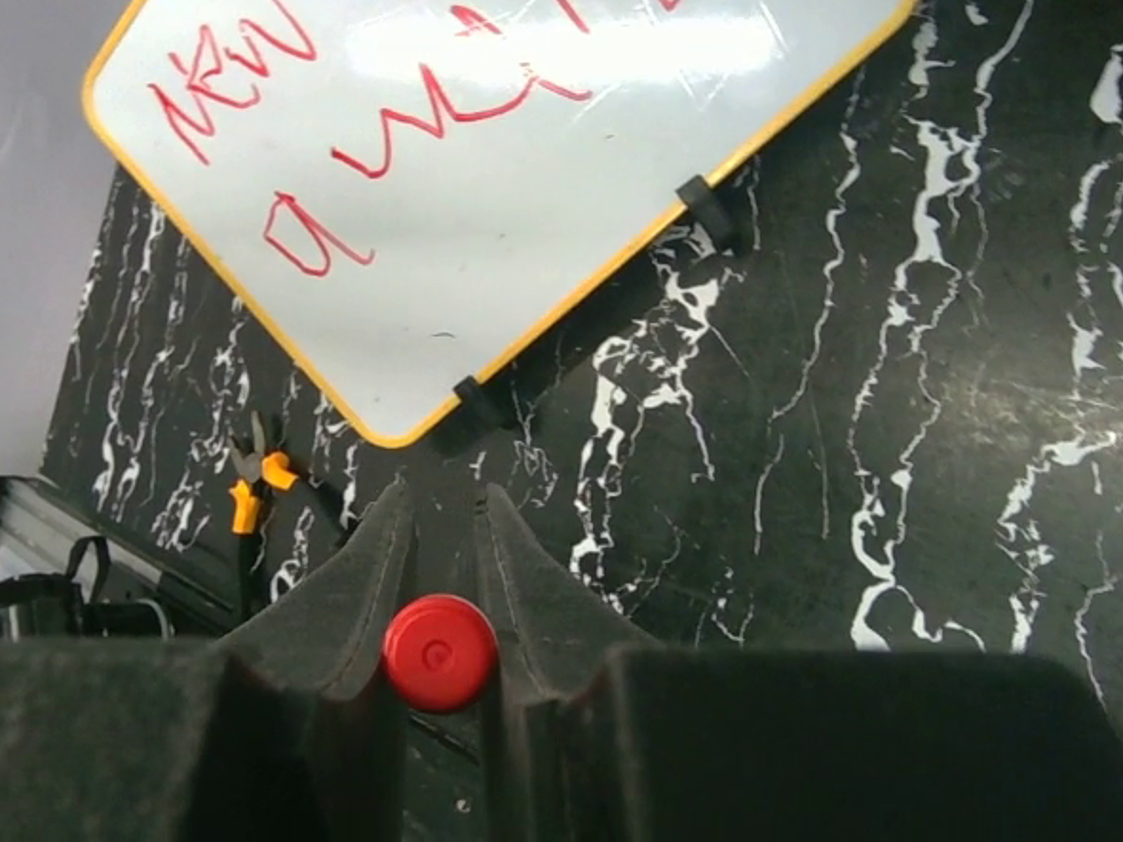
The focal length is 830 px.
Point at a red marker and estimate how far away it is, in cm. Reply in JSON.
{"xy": [439, 652], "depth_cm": 9.0}
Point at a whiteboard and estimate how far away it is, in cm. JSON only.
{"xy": [485, 215], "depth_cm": 41.5}
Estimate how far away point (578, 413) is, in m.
0.432
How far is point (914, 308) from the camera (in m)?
0.342
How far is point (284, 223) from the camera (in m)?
0.452
